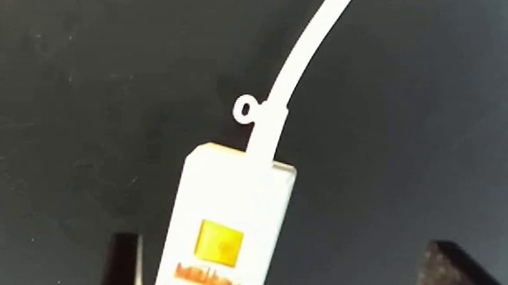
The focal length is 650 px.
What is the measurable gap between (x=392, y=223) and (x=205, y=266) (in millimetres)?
95

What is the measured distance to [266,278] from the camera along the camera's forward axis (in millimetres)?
346

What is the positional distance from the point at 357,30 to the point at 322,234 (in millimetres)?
102

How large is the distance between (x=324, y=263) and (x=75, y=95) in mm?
160

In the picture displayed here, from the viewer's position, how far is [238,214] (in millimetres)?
322

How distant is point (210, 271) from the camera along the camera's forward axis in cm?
32.6

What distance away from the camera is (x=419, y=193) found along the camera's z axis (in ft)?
1.072

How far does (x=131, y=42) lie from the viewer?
33.8 centimetres

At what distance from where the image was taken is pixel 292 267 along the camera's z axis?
0.343 m

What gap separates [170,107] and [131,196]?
5.5 cm

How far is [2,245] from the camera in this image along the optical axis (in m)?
0.371

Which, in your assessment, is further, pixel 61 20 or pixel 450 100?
pixel 61 20

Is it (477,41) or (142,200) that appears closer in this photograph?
(477,41)

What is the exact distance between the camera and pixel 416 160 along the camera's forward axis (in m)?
0.324

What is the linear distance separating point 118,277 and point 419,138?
218 mm

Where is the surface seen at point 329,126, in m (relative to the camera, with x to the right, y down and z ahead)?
(0.036, -0.007, 0.328)

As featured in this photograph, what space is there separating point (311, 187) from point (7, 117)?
0.174 meters

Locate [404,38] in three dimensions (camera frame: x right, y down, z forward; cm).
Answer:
(6.8, -4.7, 31.7)

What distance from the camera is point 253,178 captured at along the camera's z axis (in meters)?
0.321

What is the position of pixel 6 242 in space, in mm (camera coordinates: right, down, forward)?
(-149, 60, 370)

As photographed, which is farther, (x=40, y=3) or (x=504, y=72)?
(x=40, y=3)
